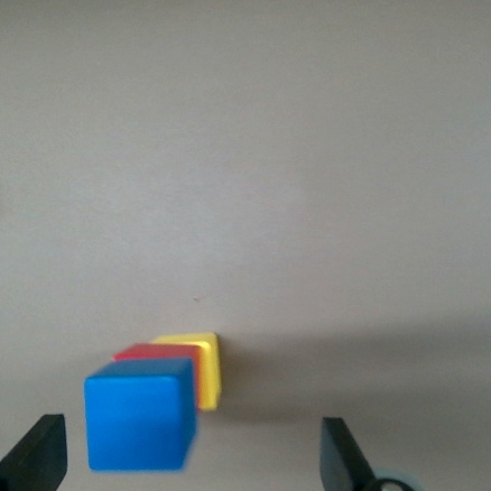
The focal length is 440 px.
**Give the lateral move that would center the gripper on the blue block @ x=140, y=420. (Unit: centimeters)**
3.0 left

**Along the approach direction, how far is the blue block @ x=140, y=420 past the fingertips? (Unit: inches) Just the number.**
1.7

